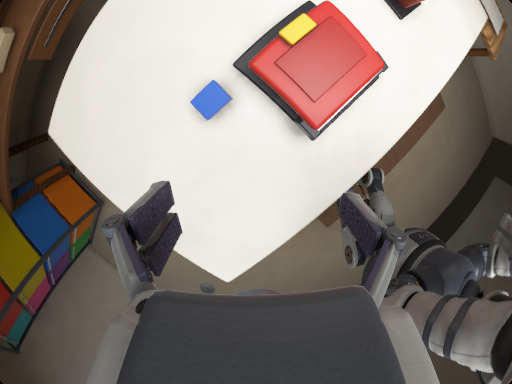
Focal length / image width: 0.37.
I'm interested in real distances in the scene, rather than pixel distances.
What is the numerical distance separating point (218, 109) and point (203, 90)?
0.046 metres

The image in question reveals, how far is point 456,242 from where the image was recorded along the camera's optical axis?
146.6cm

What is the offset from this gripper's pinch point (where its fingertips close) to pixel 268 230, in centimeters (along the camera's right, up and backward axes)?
(3.0, -8.6, -33.7)

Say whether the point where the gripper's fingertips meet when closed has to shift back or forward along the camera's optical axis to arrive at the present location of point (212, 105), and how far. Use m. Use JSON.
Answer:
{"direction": "forward", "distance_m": 0.180}

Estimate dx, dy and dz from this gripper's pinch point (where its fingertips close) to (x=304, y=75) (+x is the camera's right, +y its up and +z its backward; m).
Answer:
(0.073, 0.188, -0.117)

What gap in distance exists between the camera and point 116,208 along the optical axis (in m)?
1.303

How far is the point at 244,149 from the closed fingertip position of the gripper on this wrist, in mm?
267

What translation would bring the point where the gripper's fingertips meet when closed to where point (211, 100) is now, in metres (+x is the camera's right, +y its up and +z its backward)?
(-0.081, 0.173, -0.176)

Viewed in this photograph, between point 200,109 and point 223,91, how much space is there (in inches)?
2.08

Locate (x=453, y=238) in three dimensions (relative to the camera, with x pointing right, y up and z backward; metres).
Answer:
(2.663, -0.627, -1.535)

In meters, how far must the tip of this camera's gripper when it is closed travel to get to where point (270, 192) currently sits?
0.292

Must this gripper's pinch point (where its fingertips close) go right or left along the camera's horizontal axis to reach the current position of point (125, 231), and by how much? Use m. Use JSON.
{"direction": "left", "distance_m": 0.060}

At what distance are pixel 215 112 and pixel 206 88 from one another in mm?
48

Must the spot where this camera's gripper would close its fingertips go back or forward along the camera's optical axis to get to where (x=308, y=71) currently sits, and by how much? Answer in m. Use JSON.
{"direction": "forward", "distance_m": 0.113}

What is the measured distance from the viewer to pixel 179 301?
0.065ft

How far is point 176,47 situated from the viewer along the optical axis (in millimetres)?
280

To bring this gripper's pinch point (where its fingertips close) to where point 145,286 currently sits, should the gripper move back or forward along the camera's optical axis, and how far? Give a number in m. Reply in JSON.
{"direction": "back", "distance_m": 0.081}

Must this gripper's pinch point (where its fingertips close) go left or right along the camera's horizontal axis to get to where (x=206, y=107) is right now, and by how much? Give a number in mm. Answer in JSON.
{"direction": "left", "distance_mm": 91}

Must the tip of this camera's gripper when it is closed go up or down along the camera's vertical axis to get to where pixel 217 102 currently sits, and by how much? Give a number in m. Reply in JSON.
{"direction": "up", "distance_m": 0.169}

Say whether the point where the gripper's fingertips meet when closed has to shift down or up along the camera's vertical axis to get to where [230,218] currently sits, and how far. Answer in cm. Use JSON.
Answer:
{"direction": "down", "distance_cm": 5.3}
